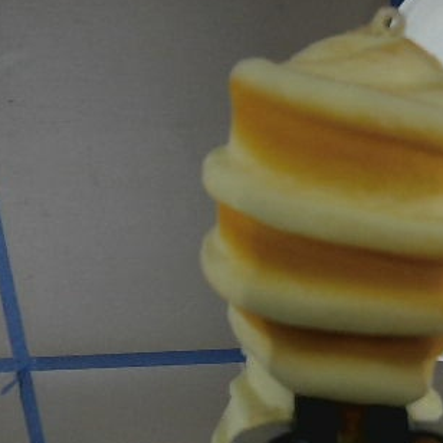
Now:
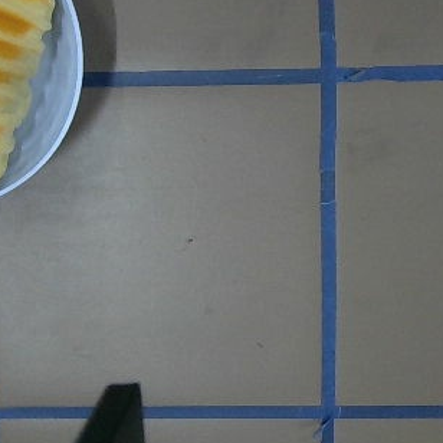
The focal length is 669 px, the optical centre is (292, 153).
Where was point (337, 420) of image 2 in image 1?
[33, 373]
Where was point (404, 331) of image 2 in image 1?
[89, 270]
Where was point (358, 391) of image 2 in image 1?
[52, 341]
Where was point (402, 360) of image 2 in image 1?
[92, 303]
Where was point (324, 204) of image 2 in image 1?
out of view
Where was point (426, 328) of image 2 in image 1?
[113, 266]
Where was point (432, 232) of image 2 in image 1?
[99, 154]
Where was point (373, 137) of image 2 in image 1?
[6, 43]
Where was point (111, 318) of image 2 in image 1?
out of view
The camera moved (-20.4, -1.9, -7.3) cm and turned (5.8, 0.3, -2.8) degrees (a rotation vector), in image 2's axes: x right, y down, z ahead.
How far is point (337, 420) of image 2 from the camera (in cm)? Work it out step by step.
Same point in image 1: (33, 373)
Lens distortion: small
With the camera's turn undone = (33, 373) rotated by (-5.8, -0.3, 2.8) degrees = (6, 438)
Parallax in x = 6 - 337 = -331 px
Pixels from centre = 6 - 292 = -286 px
Depth = (focal length · move right - pixels from centre · move ahead) / parallax = (669 · (-20.4) - (-286) · (-7.3)) / (-331) = (-13647.6 - 2087.8) / (-331) = -15735.4 / (-331) = 47.5 cm
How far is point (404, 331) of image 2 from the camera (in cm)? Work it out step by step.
Same point in image 1: (89, 270)
Lens distortion: small
With the camera's turn undone = (89, 270) rotated by (-5.8, -0.3, 2.8) degrees = (73, 331)
Parallax in x = 73 - 404 = -331 px
Pixels from centre = 73 - 292 = -219 px
Depth = (focal length · move right - pixels from centre · move ahead) / parallax = (669 · (-20.4) - (-219) · (-7.3)) / (-331) = (-13647.6 - 1598.7) / (-331) = -15246.3 / (-331) = 46.1 cm
